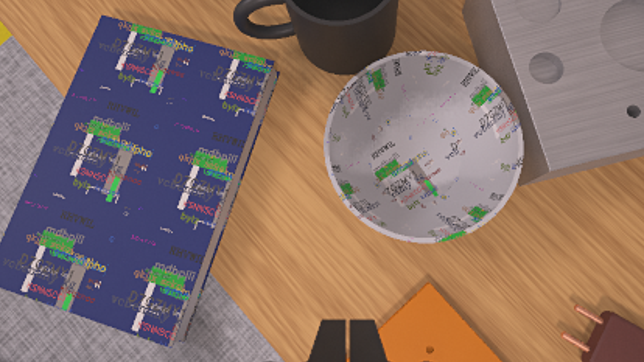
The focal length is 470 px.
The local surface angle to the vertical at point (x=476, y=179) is 35 degrees.
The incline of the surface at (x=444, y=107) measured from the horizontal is 53 degrees.
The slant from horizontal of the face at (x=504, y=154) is 70 degrees.
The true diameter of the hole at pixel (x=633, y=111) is 0.3 in.
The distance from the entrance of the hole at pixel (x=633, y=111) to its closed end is 0.4 in.
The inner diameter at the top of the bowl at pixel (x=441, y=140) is 4.4 in.
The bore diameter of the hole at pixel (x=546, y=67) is 0.8 in.
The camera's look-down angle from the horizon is 79 degrees.
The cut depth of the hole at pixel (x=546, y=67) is 0.3 in.
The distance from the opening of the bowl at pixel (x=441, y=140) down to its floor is 1.9 in.
